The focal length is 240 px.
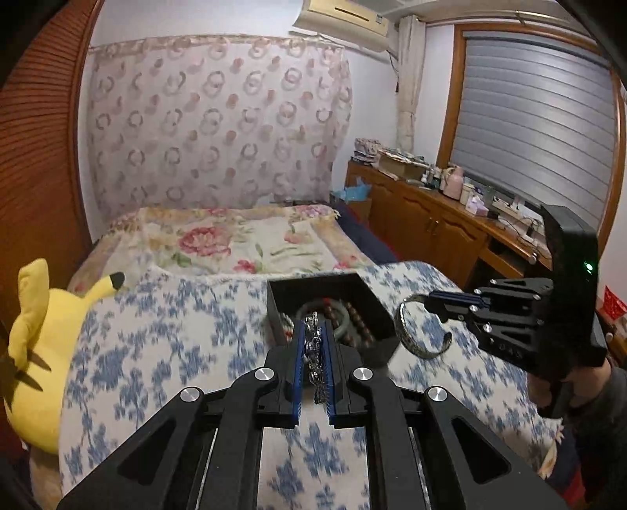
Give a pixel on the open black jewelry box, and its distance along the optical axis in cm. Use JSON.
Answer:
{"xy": [376, 310], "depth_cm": 29.8}

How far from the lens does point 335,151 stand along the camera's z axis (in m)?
2.046

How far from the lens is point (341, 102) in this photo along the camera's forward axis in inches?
71.12

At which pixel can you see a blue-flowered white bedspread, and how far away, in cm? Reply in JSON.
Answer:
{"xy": [164, 337], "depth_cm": 25.8}

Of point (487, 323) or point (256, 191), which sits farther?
point (256, 191)

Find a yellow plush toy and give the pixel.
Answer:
(35, 345)

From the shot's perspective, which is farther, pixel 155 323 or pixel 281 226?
pixel 281 226

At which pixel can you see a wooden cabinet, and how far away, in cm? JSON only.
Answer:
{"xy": [430, 223], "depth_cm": 145.3}

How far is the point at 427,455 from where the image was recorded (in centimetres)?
5.0

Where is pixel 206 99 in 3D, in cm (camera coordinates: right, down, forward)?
(-83.4, -130.5, 141.0)

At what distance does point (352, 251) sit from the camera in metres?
1.110

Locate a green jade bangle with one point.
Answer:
[341, 318]

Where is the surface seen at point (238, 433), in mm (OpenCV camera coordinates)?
(-20, 44, 51)

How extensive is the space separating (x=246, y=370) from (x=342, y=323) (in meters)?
0.134

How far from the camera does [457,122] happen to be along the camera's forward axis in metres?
1.481

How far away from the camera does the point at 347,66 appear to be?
1.611m

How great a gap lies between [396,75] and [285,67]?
3.892 feet

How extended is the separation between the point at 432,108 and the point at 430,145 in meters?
0.371

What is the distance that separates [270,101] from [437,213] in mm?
1553

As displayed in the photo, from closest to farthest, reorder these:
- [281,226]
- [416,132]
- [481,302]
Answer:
1. [481,302]
2. [281,226]
3. [416,132]

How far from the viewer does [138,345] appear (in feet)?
0.771

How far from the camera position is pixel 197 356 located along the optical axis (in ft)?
0.814
